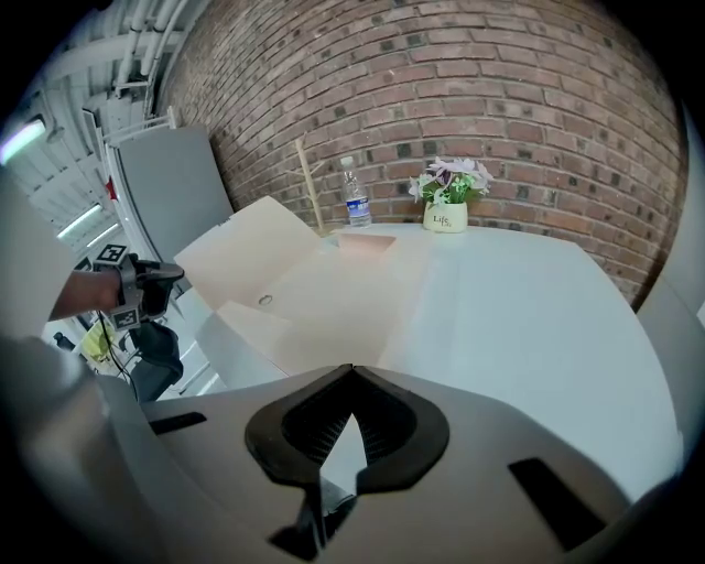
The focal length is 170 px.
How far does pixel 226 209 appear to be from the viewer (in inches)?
31.54

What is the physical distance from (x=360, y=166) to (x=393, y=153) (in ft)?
0.40

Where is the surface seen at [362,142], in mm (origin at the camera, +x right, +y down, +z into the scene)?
(38, -457, 443)

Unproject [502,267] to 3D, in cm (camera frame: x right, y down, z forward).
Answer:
(29.8, -3.2, 25.8)

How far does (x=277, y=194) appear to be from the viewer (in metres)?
0.72

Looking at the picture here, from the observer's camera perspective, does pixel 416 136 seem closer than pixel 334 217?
Yes

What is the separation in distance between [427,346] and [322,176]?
0.67 meters

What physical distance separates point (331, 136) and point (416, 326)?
0.65 meters

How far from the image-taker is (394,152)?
0.43 metres

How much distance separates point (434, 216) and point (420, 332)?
0.35m

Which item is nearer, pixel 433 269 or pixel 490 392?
pixel 490 392

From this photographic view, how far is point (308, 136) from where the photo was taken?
1.604ft

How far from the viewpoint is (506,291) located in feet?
0.70

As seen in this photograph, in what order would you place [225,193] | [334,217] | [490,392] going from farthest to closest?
[225,193] → [334,217] → [490,392]

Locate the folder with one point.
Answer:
(332,291)

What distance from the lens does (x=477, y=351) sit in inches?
6.13

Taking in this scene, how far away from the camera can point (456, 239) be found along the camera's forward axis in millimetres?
375

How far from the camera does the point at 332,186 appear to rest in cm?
58.8
